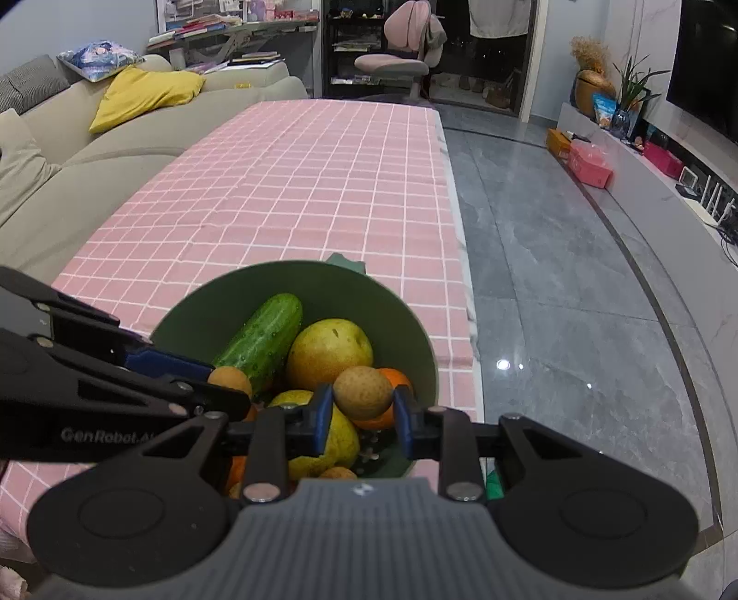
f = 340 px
Quick one: depth of the spot at pixel (559, 97)?
(1) 206.1 centimeters
(2) 112.5 centimeters

(1)

How far does the camera sit from the spot at pixel (609, 131)?
(1) 214.2 centimeters
(2) 147.7 centimeters

(2)

Where along the depth axis is the spot at pixel (526, 41), counting from the camera?
(1) 310.7 centimeters
(2) 121.6 centimeters
(3) 194.3 centimeters
(4) 76.0 centimeters

(3)

Is the gap between the camera and the spot at pixel (628, 419) smaller than 100 centimeters?
(1) Yes
(2) No

(1)

